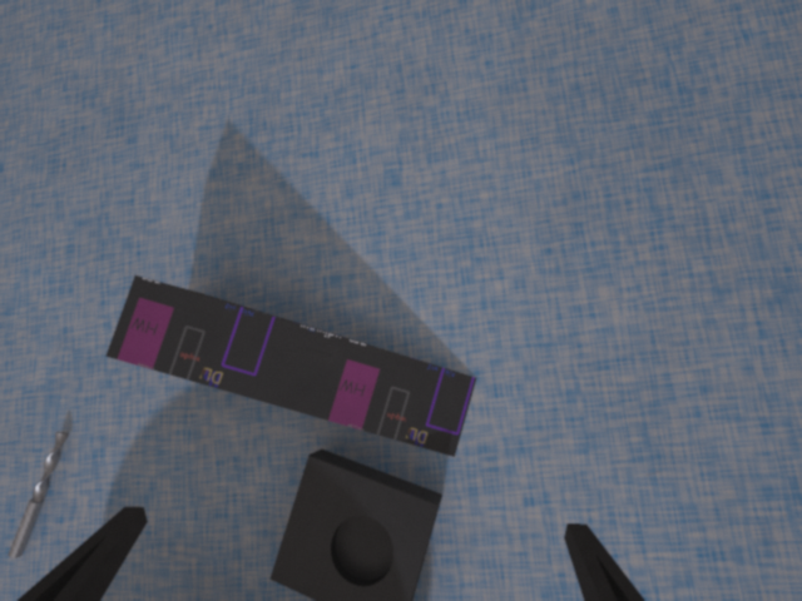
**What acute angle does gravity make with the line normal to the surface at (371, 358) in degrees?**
17 degrees.

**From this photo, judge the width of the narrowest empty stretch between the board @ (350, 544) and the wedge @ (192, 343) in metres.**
0.019 meters.

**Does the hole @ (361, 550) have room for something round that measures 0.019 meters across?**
Yes.

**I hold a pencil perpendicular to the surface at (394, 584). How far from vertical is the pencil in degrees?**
0 degrees.

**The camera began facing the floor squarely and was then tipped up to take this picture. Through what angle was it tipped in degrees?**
14 degrees.

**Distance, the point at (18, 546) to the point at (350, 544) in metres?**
0.200 meters.

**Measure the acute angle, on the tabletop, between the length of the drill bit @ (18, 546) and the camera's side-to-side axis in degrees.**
71 degrees.

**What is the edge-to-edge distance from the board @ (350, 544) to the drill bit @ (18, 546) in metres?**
0.151 meters.

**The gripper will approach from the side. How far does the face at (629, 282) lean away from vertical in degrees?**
90 degrees.

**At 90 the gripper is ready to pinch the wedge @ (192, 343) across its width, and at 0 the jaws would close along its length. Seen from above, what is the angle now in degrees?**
15 degrees.

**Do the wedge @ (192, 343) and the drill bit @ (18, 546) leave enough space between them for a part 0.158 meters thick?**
No.

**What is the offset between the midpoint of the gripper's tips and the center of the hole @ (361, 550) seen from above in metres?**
0.059 meters.

